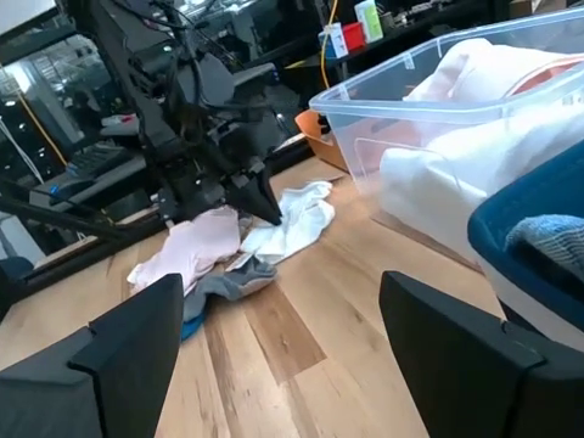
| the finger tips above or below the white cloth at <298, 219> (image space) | below |
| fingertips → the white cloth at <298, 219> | 40.1 cm |
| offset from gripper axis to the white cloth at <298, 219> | right: 4.9 cm / down: 12.4 cm |
